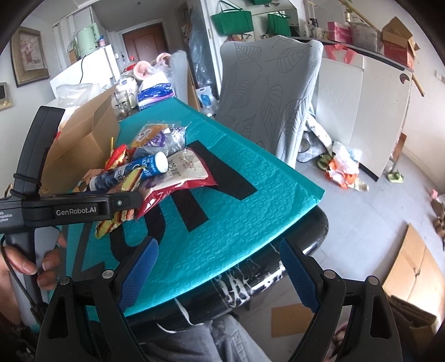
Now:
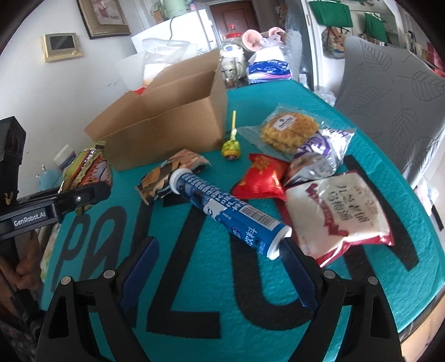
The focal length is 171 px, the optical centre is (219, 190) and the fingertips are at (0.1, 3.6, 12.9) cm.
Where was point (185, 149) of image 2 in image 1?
[91, 169]
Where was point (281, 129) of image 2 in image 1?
[141, 140]
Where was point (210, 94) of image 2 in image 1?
[93, 130]
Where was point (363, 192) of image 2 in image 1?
[185, 158]
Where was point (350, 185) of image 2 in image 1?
[175, 158]
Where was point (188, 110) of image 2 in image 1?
[81, 145]
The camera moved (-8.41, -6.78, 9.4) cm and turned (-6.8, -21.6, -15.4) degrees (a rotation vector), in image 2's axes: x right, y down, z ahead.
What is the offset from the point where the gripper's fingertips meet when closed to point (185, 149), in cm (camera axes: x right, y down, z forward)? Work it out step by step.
Same point in image 1: (91, 169)
Lens distortion: too large to triangulate
Estimated depth ≈ 24.6 cm
Right of the camera = (x − centre x) × depth ÷ focal length = (185 − 219) × 24.6 ÷ 171 = -4.9 cm
Down from the camera = (y − centre y) × depth ÷ focal length = (149 − 190) × 24.6 ÷ 171 = -5.9 cm
From the fingertips = (right, down, depth) − fingertips = (-4.9, -5.9, 24.6) − (0.1, 3.6, 12.9) = (-5.0, -9.5, 11.7) cm
Would closing now pinch that exact spot? no
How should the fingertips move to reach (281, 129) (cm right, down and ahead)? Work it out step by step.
Same point in image 1: (141, 140)
Lens distortion: too large to triangulate
Estimated depth ≈ 21.0 cm
Right of the camera ≈ 8.5 cm
Down from the camera ≈ -8.2 cm
From the fingertips = (right, down, depth) − fingertips = (8.5, -8.2, 21.0) − (0.1, 3.6, 12.9) = (8.4, -11.8, 8.1) cm
Would closing now pinch that exact spot? no
